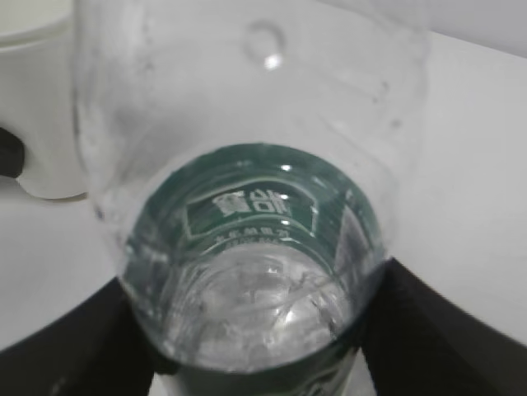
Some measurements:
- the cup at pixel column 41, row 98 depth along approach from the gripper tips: 7 centimetres
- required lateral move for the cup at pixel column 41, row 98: Left
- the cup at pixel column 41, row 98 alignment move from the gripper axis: Left 9 centimetres, then up 4 centimetres
